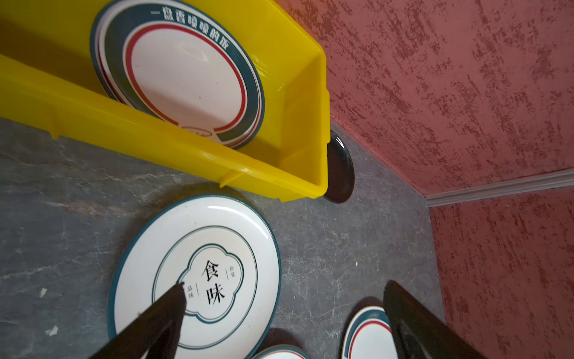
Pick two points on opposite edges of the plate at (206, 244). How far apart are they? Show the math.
Actual span ≈ 17.9 cm
Edges: (123, 254), (277, 299)
Span in pixels = √((277 − 123)² + (299 − 254)²) = 160 px
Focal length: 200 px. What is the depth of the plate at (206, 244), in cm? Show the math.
Distance from the camera = focal length × actual span ÷ span in pixels = 200 × 17.9 ÷ 160 = 22.4 cm
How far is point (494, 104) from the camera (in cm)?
41.1
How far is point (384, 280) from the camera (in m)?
0.461
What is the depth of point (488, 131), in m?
0.477
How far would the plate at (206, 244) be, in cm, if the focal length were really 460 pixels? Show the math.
Distance from the camera = focal length × actual span ÷ span in pixels = 460 × 17.9 ÷ 160 = 51.5 cm
